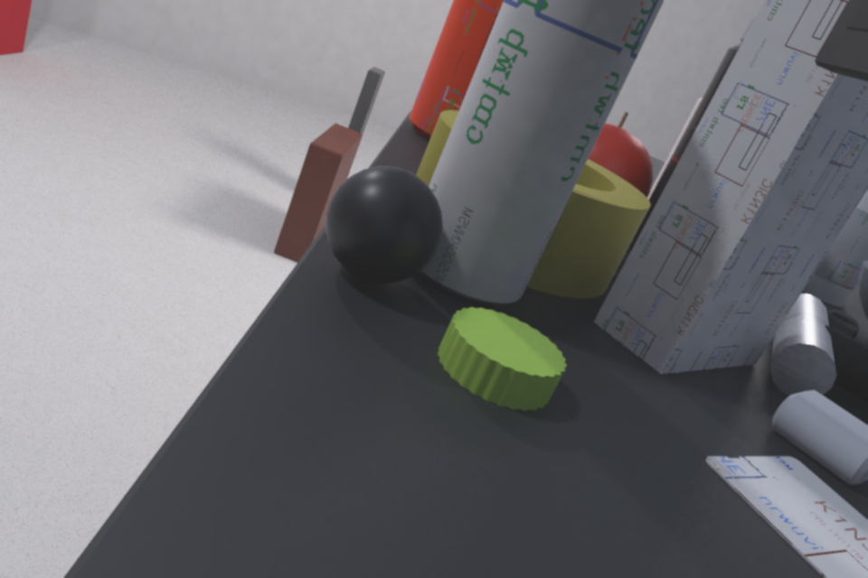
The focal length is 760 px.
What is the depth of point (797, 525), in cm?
24.0
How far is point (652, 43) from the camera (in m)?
4.161
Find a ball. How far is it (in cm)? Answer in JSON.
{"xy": [383, 224], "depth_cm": 25.8}
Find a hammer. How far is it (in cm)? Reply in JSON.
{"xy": [814, 355], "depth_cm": 34.2}
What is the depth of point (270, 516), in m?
0.158
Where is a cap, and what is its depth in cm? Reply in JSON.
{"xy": [501, 358], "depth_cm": 23.6}
